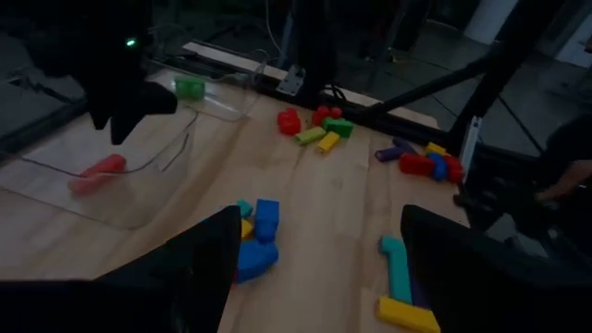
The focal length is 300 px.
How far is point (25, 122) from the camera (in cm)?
44.8
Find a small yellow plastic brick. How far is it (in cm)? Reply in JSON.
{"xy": [329, 140], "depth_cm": 62.5}
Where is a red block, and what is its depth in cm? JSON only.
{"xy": [416, 165], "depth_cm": 61.9}
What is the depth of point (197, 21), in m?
3.535
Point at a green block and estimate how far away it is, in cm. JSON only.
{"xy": [190, 86], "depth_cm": 63.0}
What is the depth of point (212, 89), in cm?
69.6
